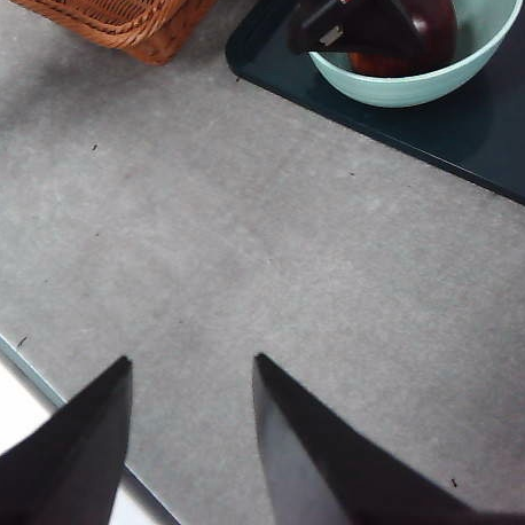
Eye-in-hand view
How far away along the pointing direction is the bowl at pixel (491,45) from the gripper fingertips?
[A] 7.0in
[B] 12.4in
[A]
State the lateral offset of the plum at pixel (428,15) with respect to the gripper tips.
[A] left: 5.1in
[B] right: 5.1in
[B]
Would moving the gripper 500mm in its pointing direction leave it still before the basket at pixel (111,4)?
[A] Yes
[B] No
[B]
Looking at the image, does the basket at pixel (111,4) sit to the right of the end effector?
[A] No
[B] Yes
[A]
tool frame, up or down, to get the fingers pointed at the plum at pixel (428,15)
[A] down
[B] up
[B]
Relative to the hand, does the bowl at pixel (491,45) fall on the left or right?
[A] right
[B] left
[A]
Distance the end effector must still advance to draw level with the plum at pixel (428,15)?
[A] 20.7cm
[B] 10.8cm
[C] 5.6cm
[A]
